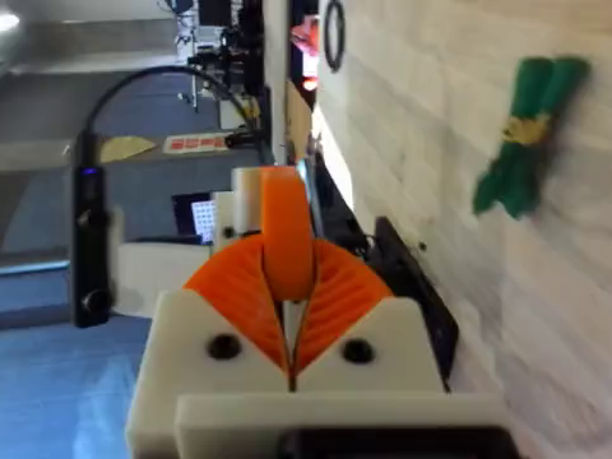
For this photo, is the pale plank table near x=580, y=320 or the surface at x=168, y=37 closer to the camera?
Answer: pale plank table near x=580, y=320
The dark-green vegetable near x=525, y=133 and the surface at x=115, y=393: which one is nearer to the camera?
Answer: dark-green vegetable near x=525, y=133
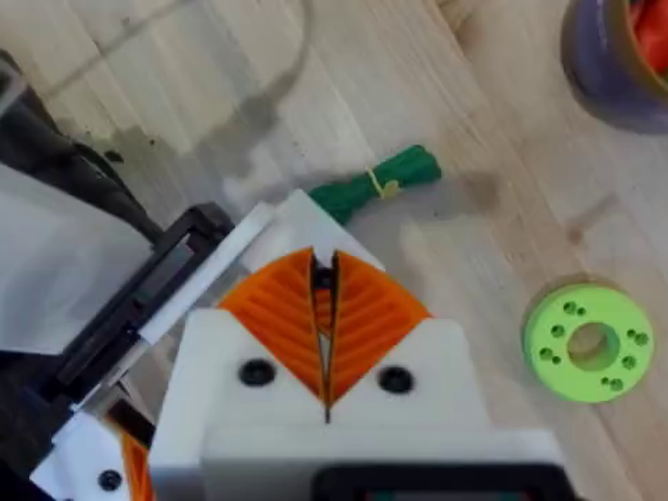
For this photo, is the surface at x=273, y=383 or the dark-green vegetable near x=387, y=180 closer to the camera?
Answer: surface at x=273, y=383
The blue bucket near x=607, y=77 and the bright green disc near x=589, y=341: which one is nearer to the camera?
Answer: blue bucket
